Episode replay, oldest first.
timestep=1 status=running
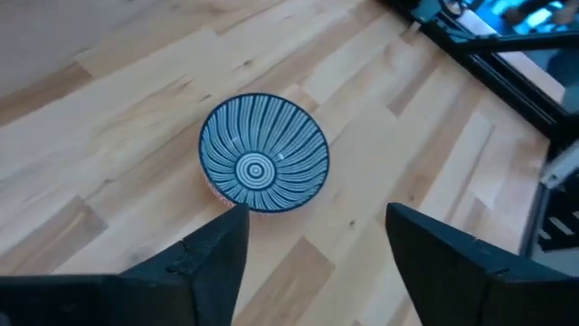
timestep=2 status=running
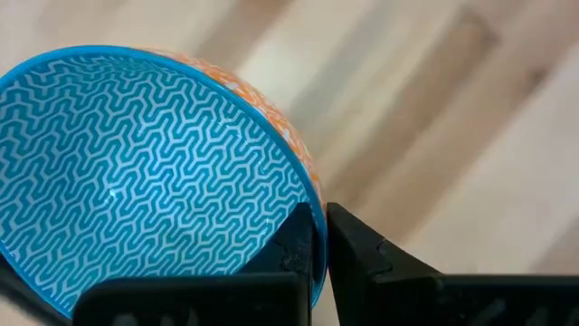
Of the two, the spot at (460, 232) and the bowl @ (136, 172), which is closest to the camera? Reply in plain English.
The bowl @ (136, 172) sits closer.
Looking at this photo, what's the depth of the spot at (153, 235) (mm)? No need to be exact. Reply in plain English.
Looks like 131 mm.
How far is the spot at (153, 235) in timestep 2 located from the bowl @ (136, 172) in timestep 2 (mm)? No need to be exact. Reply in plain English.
I'd say 29 mm.
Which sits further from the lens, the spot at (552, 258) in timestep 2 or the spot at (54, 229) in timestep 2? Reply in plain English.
The spot at (552, 258) in timestep 2, it's more distant.
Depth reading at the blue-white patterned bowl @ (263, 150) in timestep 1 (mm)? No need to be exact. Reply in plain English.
Somewhere near 320 mm.
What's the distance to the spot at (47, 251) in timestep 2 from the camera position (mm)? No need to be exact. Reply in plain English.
I'd say 119 mm.
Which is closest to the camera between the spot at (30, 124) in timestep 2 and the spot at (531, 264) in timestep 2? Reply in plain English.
The spot at (30, 124) in timestep 2.
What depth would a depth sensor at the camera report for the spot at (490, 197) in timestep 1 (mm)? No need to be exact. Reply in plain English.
About 412 mm from the camera.
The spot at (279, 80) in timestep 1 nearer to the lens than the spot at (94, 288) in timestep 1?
No.
